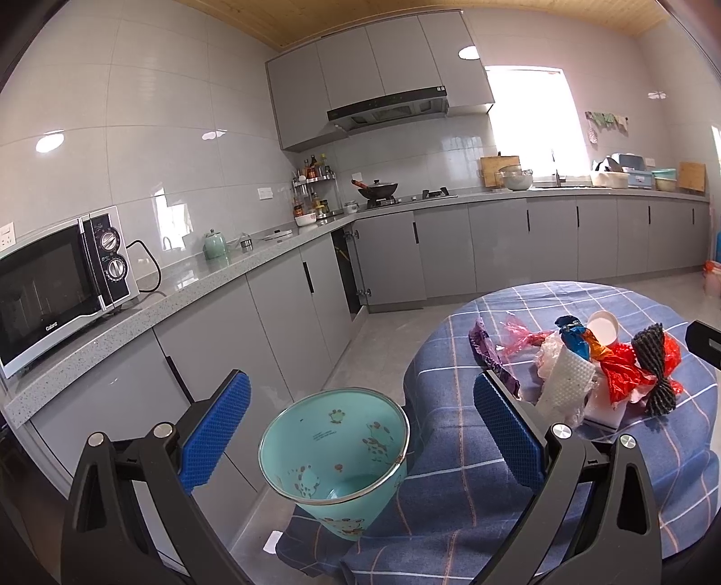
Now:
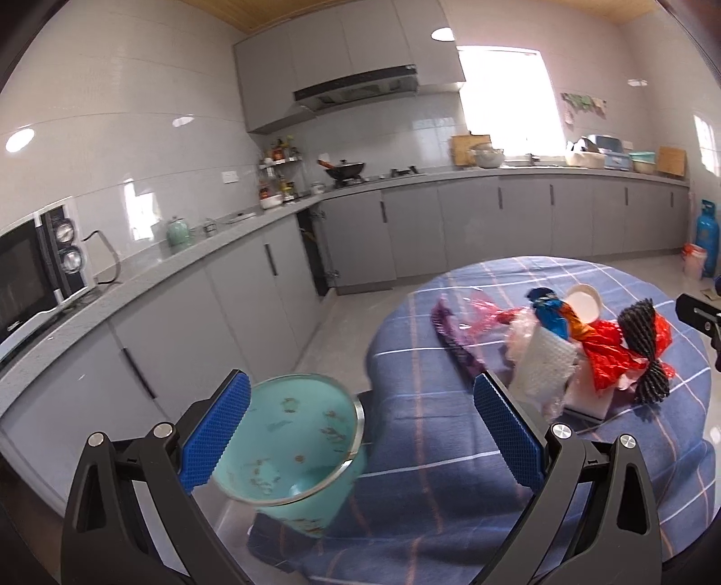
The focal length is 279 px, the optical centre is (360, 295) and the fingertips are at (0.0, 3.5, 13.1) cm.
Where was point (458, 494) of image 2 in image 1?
[492, 492]
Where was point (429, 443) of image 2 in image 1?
[469, 448]
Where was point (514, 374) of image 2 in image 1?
[543, 389]
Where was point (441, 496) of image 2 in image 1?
[477, 495]
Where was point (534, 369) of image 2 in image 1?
[560, 385]
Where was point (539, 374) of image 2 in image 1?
[564, 389]
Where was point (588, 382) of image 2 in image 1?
[605, 396]
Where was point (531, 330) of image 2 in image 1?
[558, 352]
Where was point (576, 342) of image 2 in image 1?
[596, 362]
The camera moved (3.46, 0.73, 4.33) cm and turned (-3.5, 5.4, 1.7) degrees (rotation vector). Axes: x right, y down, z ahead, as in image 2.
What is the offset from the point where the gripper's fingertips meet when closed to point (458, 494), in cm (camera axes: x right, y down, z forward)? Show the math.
In image 1: (492, 492)
Lens distortion: too large to triangulate
Estimated depth ~ 19.4 cm
Right of the camera ~ 8.9 cm
Down from the camera ~ 18.2 cm
Offset = (right, down, depth) - fingertips = (8.9, 18.2, 19.4) - (0.0, 3.5, 13.1) = (8.9, 14.7, 6.3) cm
Is that point where the fingertips would close? no
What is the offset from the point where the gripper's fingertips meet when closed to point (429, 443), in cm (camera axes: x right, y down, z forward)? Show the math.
In image 1: (469, 448)
Lens distortion: too large to triangulate
Estimated depth ~ 23.7 cm
Right of the camera ~ 6.7 cm
Down from the camera ~ 14.3 cm
Offset = (right, down, depth) - fingertips = (6.7, 14.3, 23.7) - (0.0, 3.5, 13.1) = (6.7, 10.8, 10.6) cm
Is that point where the fingertips would close? no
